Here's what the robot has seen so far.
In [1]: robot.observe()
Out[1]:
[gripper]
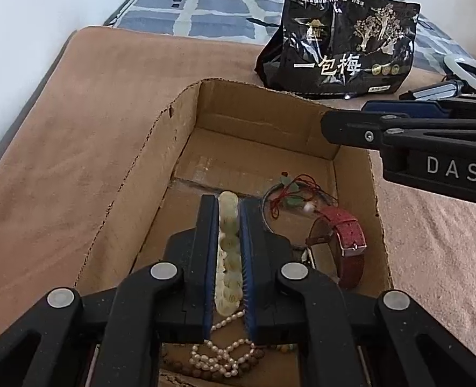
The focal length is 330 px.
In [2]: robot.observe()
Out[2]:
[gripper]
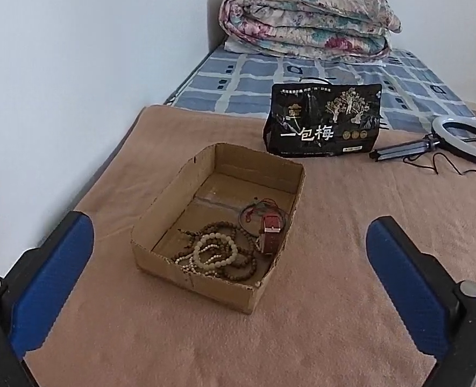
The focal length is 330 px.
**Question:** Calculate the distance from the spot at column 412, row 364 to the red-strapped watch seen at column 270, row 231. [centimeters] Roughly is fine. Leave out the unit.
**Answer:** 25

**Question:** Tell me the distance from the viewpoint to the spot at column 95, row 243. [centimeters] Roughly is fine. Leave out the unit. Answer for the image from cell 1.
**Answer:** 18

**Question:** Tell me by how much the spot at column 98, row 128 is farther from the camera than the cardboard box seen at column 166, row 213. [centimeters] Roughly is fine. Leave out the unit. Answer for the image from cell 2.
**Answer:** 10

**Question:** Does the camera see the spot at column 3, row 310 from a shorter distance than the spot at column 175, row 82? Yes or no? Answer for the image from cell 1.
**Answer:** Yes

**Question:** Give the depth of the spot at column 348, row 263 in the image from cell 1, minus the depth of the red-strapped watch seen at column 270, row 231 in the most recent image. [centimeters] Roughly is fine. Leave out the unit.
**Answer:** -21

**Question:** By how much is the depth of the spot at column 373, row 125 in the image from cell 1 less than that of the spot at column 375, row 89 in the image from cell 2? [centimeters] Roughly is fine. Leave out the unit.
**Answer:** 45

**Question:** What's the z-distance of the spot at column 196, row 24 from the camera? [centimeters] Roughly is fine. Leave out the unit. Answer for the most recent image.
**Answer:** 101

